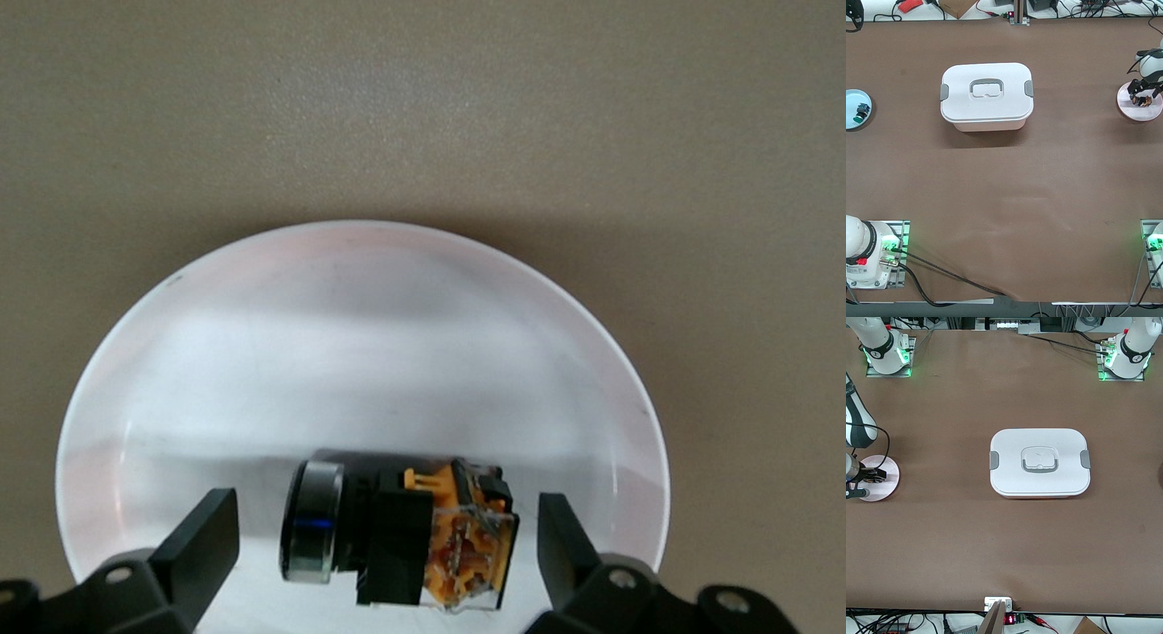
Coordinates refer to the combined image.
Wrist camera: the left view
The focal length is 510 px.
The horizontal and vertical correction to target the pink plate at 372,344 is 1 cm to the left and 5 cm up.
From the end effector fingertips to the orange switch at 397,535 it is 2 cm.
From the lens, the pink plate at 372,344 is about 16 cm away.
